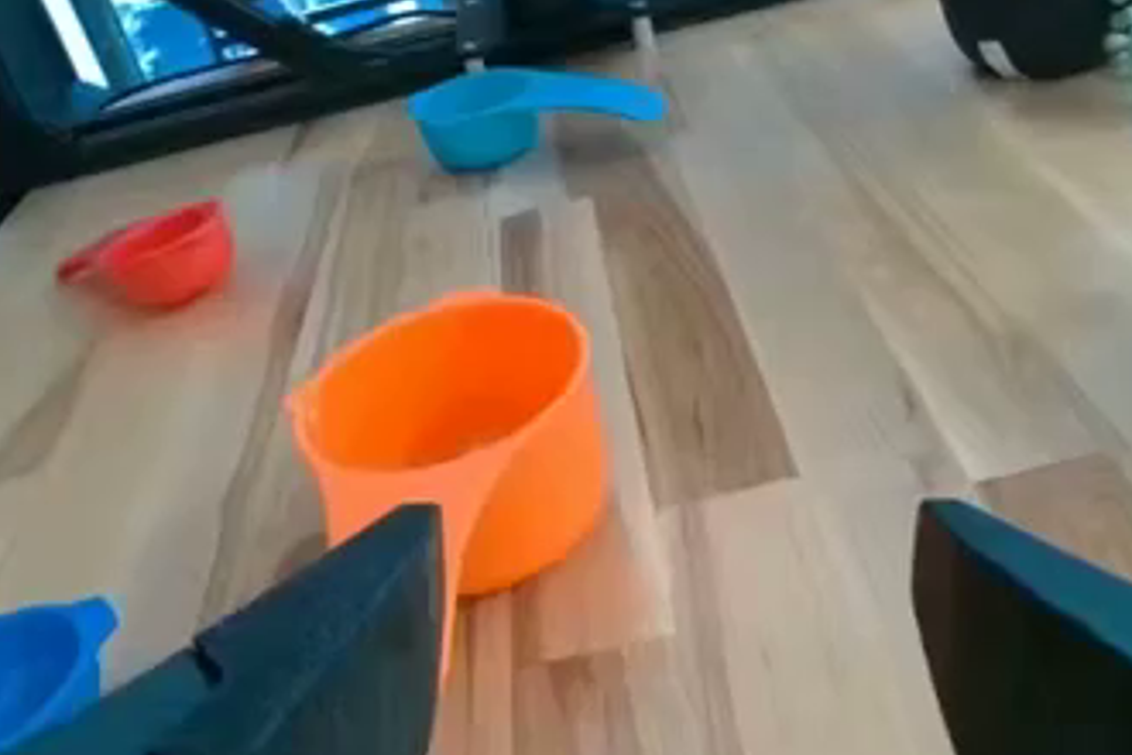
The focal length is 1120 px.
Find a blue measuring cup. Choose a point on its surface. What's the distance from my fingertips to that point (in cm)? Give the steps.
Where the fingertips would meet: at (694, 544), depth ≈ 10.9 cm
Blue measuring cup: at (478, 114), depth ≈ 55.9 cm
Ahead = object depth - fingertip depth = 55.9 - 10.9 = 45.0 cm
Right of the fingertips ≈ -6.5 cm
Down from the fingertips ≈ -13.9 cm
Distance = √(ahead² + right² + down²) = √(45.0² + (-6.5)² + (-13.9)²) = 47.5 cm
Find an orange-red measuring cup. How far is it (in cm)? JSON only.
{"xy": [447, 406], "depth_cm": 34.0}
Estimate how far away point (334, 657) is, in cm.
7.2
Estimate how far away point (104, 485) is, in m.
0.406
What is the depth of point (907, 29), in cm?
61.4
